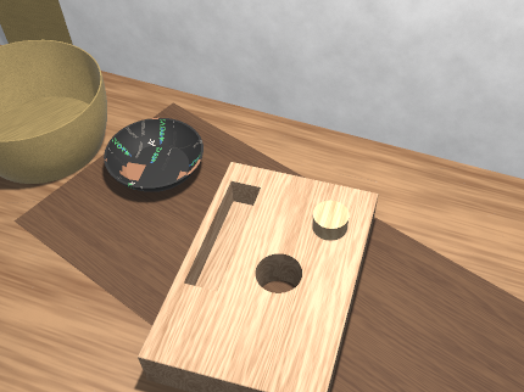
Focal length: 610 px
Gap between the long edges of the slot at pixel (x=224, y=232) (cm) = 2.8
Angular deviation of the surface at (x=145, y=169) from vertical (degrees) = 90
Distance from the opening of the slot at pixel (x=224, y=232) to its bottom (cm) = 2.8
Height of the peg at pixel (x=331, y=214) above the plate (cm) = 1.6
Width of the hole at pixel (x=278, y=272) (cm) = 3.7
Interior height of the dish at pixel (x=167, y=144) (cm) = 2.1
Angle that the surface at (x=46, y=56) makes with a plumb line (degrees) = 4
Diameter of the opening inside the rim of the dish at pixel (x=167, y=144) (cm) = 9.0
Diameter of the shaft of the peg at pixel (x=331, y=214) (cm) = 3.0
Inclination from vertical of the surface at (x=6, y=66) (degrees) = 6
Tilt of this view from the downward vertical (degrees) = 40
